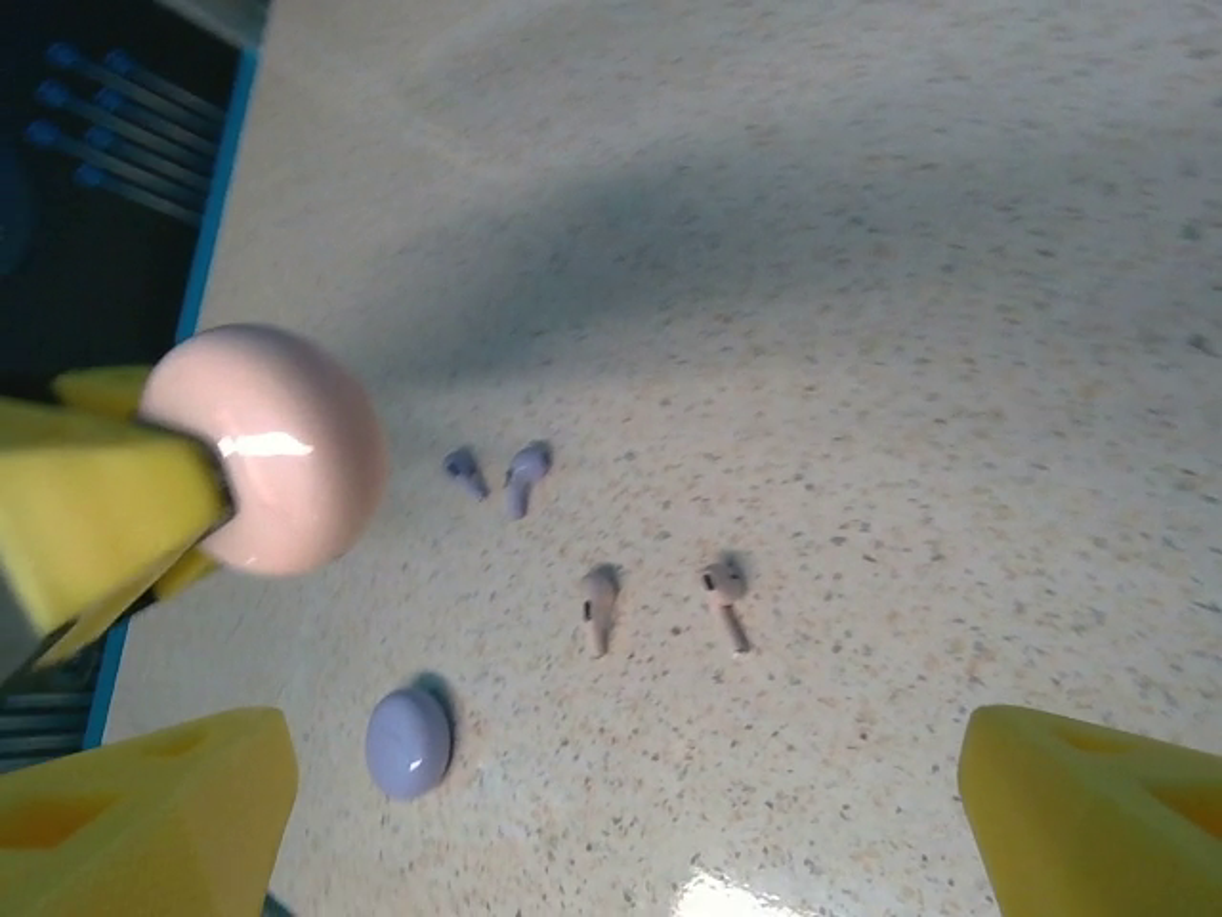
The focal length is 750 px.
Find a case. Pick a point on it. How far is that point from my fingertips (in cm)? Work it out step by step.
Where the fingertips would meet: pixel (624, 744), depth ~ 9.3 cm
Case: pixel (260, 472), depth ~ 13.1 cm
Ahead = object depth - fingertip depth = 13.1 - 9.3 = 3.8 cm
Right of the fingertips ~ -6.4 cm
Down from the fingertips ~ -3.3 cm
Straight-line distance = sqrt(ahead**2 + right**2 + down**2) = sqrt(3.8**2 + (-6.4)**2 + (-3.3)**2) = 8.1 cm
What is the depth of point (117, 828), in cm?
6.4
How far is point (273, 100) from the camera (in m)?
0.655
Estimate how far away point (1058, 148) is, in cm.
22.5
